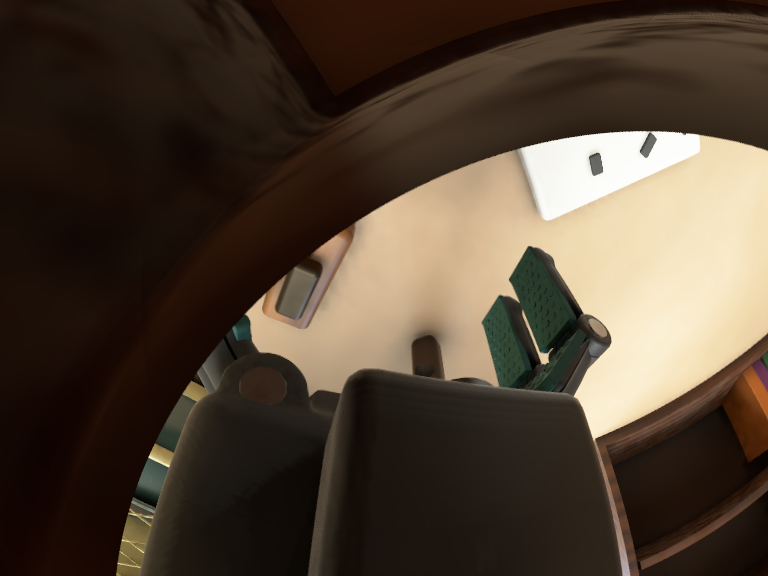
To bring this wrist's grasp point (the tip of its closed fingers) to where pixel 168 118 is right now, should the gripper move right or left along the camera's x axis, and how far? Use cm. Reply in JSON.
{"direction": "left", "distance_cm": 6.2}

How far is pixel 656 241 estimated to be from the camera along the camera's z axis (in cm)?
24.6

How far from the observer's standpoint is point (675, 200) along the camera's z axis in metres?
0.213

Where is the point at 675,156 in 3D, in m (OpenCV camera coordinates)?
(0.261, -0.118, 0.171)

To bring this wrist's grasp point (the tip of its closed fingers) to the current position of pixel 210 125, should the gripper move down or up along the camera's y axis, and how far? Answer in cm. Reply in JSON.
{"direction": "up", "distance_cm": 3.8}

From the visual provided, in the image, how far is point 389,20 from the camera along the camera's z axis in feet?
0.497

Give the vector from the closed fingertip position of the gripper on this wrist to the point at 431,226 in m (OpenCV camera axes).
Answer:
(0.036, -0.038, 0.116)

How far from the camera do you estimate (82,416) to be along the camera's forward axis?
0.022 m

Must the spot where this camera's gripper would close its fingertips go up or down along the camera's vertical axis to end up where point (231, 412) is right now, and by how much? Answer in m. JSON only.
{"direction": "down", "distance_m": 0.032}

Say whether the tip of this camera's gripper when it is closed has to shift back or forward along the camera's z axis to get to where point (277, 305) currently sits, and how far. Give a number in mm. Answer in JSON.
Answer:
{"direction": "forward", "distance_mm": 111}

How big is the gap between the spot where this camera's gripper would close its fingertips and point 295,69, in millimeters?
153

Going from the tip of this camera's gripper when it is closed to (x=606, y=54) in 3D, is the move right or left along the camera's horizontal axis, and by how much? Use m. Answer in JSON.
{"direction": "right", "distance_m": 0.030}

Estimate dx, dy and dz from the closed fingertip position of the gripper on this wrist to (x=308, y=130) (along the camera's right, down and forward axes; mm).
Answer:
(-43, -69, 8)

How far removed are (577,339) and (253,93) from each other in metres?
0.160

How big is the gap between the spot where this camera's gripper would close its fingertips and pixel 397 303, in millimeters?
172

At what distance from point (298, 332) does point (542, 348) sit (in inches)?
10.97

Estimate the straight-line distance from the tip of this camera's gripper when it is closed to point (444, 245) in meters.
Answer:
0.138

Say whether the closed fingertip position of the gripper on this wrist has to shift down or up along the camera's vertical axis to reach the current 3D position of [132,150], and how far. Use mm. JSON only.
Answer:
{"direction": "up", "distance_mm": 18}

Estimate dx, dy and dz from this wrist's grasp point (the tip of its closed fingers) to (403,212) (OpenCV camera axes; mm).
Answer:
(12, -48, 108)

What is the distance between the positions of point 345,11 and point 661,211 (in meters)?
0.341
